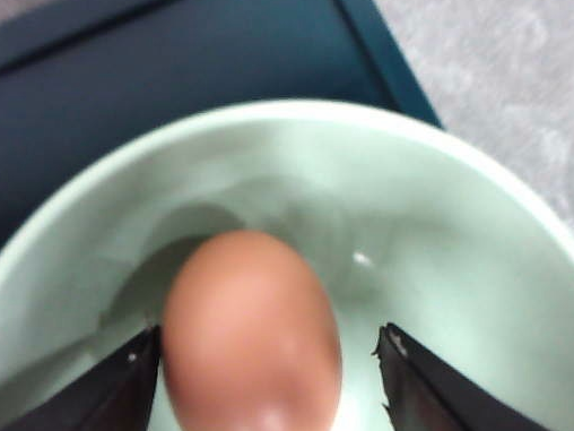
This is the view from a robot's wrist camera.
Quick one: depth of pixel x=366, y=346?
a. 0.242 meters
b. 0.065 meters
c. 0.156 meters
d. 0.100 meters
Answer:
c.
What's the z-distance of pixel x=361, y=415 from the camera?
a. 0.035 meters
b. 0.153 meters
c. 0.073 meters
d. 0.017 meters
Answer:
b.
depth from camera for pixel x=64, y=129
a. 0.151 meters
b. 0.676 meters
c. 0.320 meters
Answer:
a.
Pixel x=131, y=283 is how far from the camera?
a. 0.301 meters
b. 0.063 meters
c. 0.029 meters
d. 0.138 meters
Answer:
d.
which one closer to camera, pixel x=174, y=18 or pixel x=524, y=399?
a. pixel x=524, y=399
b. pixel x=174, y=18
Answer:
a.
